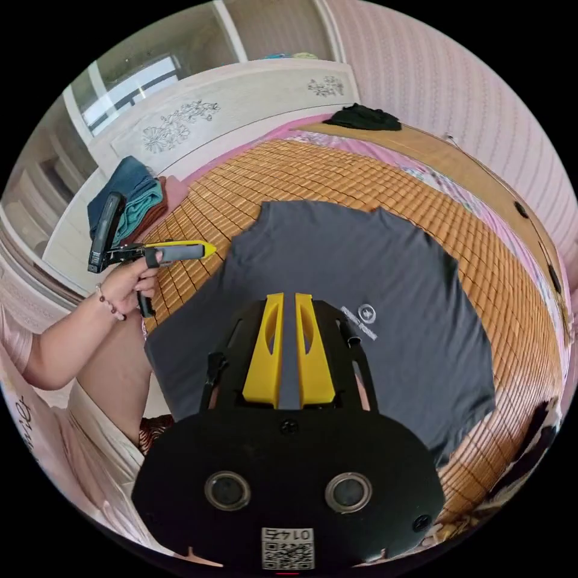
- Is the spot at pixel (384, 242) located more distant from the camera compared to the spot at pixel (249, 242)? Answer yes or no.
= No.
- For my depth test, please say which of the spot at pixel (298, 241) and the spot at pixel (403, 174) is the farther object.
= spot at pixel (403, 174)
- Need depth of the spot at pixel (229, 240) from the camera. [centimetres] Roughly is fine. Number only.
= 37
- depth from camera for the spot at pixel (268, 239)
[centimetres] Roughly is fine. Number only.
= 34
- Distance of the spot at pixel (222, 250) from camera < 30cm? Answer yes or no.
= No.
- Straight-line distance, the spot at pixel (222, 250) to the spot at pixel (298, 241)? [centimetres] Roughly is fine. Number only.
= 17
